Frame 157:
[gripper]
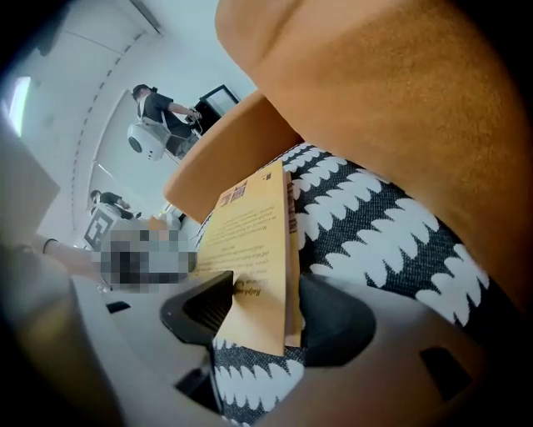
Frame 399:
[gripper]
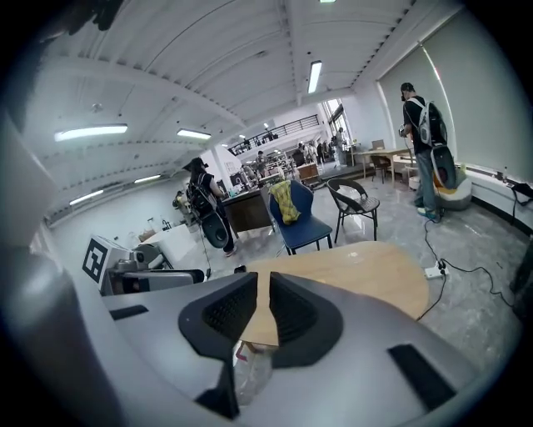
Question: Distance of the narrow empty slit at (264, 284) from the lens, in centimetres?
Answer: 60.6 centimetres.

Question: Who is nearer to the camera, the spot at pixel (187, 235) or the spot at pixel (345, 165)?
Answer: The spot at pixel (187, 235).

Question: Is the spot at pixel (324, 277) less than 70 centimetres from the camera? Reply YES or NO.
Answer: YES.

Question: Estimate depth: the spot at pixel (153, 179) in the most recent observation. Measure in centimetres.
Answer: 401.0 centimetres.

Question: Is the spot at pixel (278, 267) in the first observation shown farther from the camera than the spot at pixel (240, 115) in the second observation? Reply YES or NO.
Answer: NO.

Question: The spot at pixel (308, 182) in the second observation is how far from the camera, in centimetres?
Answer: 372.1 centimetres.

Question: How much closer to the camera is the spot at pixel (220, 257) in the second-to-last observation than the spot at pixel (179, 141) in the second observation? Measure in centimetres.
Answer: 299.9 centimetres.

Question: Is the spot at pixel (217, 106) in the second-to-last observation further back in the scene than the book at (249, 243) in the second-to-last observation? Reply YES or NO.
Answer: YES.

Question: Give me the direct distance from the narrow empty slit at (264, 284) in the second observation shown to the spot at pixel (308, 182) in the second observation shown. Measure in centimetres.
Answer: 362.0 centimetres.

